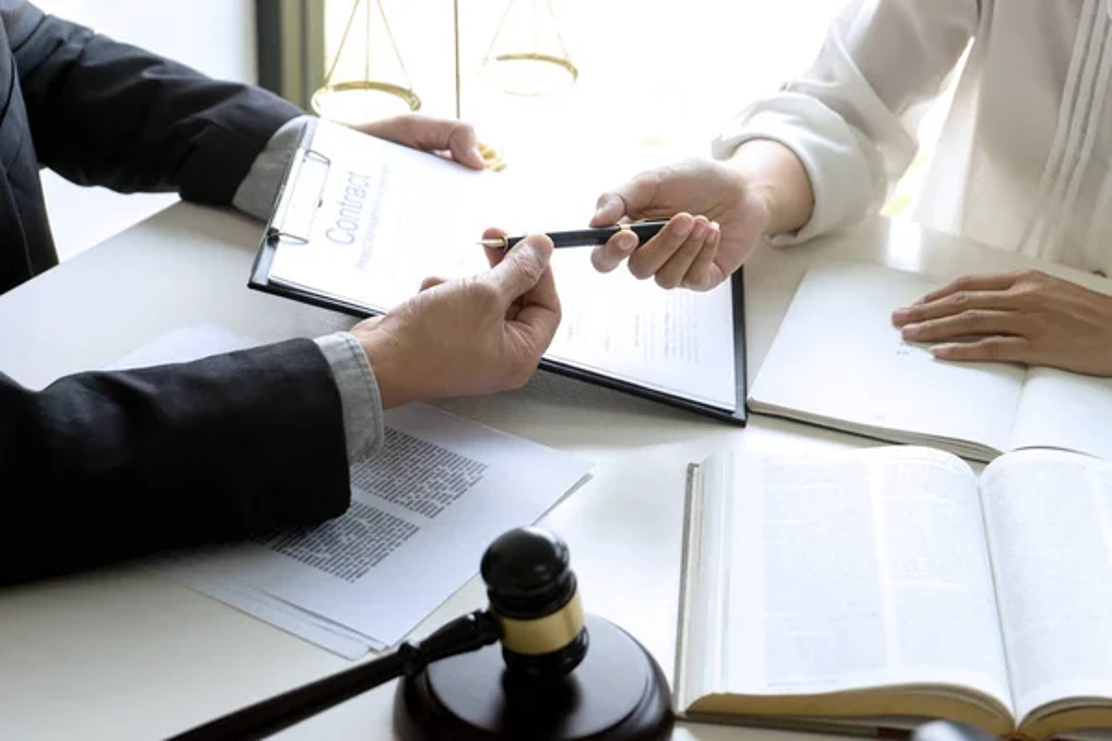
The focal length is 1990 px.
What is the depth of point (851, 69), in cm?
136.6
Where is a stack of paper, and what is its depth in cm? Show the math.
Location: (379, 527)
Edge pixels: (152, 567), (586, 471)
Size in pixels = √((586 − 152)² + (567 − 471)²) = 444 px
True size ≈ 22.1 cm
Distance = focal length × true size ÷ size in pixels = 1990 × 22.1 ÷ 444 = 99.1 cm
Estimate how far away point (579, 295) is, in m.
1.188
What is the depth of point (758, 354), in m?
1.173
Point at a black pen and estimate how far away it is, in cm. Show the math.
Location: (586, 236)
Edge pixels: (482, 245), (662, 228)
Size in pixels = √((662 − 482)² + (245 − 228)²) = 181 px
True size ≈ 10.5 cm
Distance = focal length × true size ÷ size in pixels = 1990 × 10.5 ÷ 181 = 115.4 cm
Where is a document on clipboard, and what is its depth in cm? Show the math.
Location: (438, 228)
Edge pixels: (282, 188), (742, 365)
Size in pixels = √((742 − 282)² + (365 − 188)²) = 493 px
True size ≈ 29.0 cm
Distance = focal length × true size ÷ size in pixels = 1990 × 29.0 ÷ 493 = 117.1 cm
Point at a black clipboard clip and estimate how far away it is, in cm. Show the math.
Location: (299, 197)
Edge pixels: (277, 243), (315, 150)
Size in pixels = √((315 − 277)² + (243 − 150)²) = 100 px
True size ≈ 5.8 cm
Distance = focal length × true size ÷ size in pixels = 1990 × 5.8 ÷ 100 = 115.4 cm
